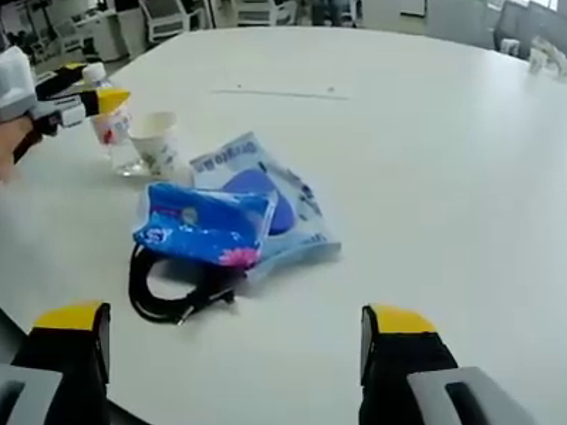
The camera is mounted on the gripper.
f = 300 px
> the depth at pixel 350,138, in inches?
17.7
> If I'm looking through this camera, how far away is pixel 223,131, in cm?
48.3
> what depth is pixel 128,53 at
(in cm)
327.0
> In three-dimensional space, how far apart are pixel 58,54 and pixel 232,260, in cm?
542.1
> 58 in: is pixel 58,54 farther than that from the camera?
yes
